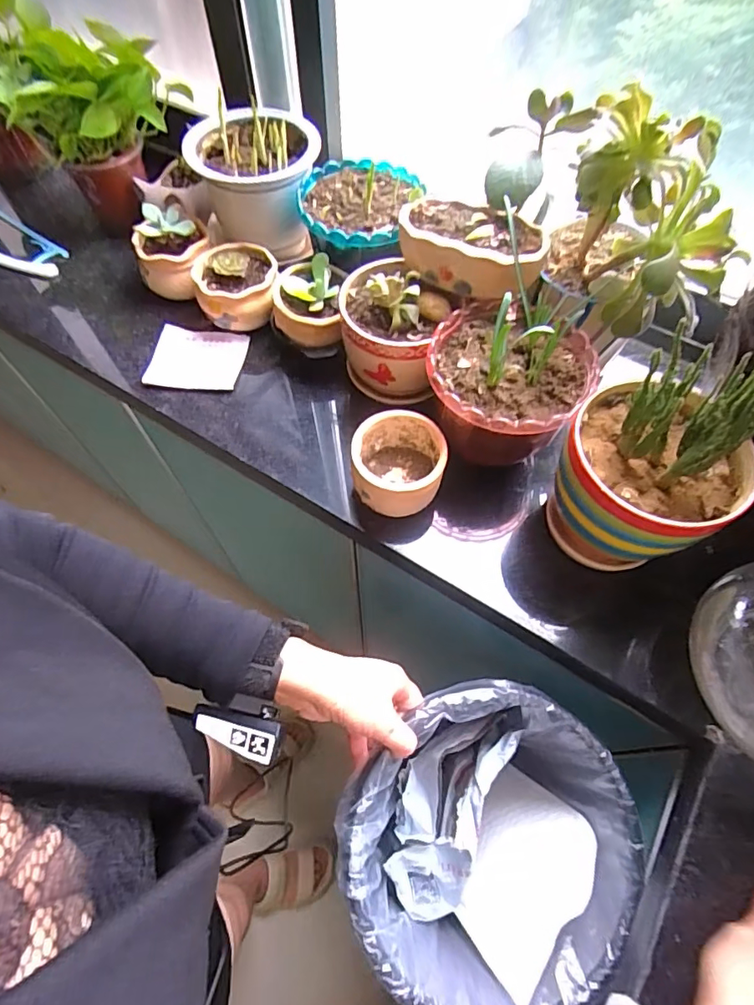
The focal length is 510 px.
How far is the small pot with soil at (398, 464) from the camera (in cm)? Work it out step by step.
Edge pixels: (398, 409), (398, 518)
Physical span: about 10.7 cm
Span in the image = 518 - 409 = 109 px
Distance = focal length * physical span / span in the image = 510 * 10.7 / 109 = 50.1 cm
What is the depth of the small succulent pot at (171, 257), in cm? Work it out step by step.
Edge pixels: (172, 202), (172, 300)
Physical span: about 12.3 cm
Span in the image = 300 - 202 = 98 px
Distance = focal length * physical span / span in the image = 510 * 12.3 / 98 = 64.0 cm
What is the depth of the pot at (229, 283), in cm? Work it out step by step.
Edge pixels: (235, 242), (236, 333)
Physical span: about 11.0 cm
Span in the image = sqrt((236 - 235)^2 + (333 - 242)^2) = 91 px
Distance = focal length * physical span / span in the image = 510 * 11.0 / 91 = 61.6 cm
